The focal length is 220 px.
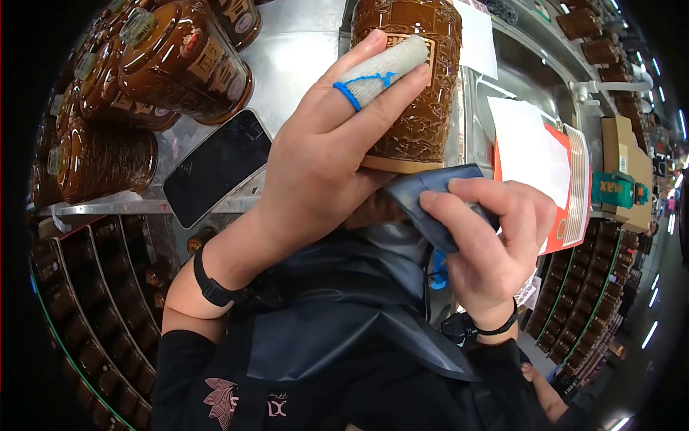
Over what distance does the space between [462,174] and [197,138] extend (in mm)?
292

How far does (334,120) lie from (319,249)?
24.3 cm

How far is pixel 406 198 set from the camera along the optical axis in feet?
0.45

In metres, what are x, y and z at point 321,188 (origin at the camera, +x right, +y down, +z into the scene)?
(-0.023, -0.017, 0.123)

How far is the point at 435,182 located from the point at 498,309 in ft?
0.52

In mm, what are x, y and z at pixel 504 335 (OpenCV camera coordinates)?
(197, 162, 227)

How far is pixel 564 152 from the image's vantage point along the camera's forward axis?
324 mm

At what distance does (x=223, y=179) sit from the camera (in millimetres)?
336

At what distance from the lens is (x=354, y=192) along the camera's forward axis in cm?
15.0

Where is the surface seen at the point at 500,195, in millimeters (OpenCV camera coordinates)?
(77, -13, 106)

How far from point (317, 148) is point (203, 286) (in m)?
0.19

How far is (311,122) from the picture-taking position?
11.2 cm

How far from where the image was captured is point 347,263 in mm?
312

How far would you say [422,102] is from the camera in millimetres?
127

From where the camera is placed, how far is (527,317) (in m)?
1.44

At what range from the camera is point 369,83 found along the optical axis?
101mm
